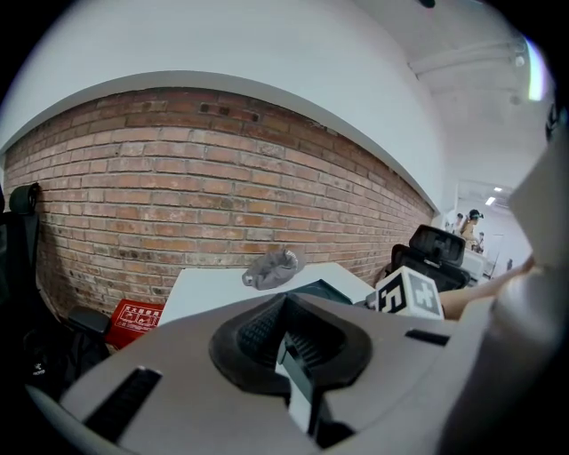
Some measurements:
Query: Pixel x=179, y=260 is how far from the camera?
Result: about 45.6 cm
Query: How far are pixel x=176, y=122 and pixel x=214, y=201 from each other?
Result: about 33.9 cm
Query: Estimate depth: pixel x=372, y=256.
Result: about 97.1 cm
